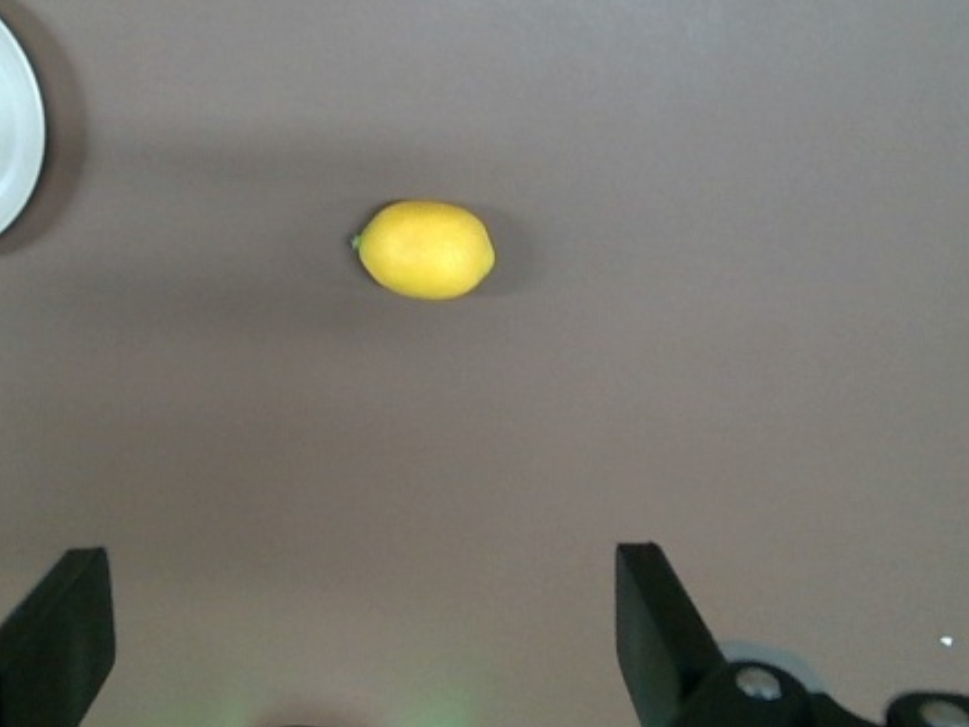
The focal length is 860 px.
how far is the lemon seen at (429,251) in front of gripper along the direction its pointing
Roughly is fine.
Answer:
38cm.
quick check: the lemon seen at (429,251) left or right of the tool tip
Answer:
Right.
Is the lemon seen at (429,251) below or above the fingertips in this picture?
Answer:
Above.
